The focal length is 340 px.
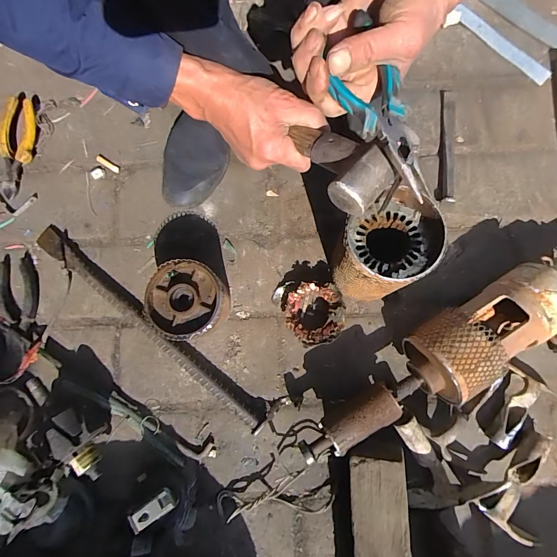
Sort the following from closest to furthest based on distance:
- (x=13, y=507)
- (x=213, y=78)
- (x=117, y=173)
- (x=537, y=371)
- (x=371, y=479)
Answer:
(x=213, y=78)
(x=371, y=479)
(x=13, y=507)
(x=537, y=371)
(x=117, y=173)

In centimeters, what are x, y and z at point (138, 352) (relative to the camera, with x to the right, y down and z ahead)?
(-21.0, 11.1, 51.0)

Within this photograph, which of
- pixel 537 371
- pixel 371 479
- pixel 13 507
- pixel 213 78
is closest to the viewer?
pixel 213 78

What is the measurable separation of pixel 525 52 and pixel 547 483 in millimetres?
705

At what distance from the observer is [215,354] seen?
1.646 feet

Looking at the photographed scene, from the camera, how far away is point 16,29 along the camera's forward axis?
0.895ft

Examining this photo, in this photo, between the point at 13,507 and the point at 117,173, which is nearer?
the point at 13,507

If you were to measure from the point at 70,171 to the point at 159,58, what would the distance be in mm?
336

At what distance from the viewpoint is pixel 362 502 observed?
15.28 inches

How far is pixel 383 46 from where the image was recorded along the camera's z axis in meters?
0.258

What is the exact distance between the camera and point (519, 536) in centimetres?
43.0

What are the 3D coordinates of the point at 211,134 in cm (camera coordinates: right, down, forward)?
(-9.9, -21.4, 50.6)

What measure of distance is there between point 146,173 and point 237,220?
167mm

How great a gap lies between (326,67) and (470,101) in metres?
0.450

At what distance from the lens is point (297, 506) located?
0.468 metres

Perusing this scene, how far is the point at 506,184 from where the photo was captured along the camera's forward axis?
1.808 ft

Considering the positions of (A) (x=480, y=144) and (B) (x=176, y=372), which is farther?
(A) (x=480, y=144)

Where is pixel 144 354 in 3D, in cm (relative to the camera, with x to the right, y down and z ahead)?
(-20.0, 11.4, 50.8)

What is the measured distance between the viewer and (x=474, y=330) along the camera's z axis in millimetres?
409

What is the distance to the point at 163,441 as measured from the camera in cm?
47.9

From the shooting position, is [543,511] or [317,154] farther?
[543,511]

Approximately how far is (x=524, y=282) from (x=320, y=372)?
0.294m

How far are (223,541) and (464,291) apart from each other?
500 millimetres
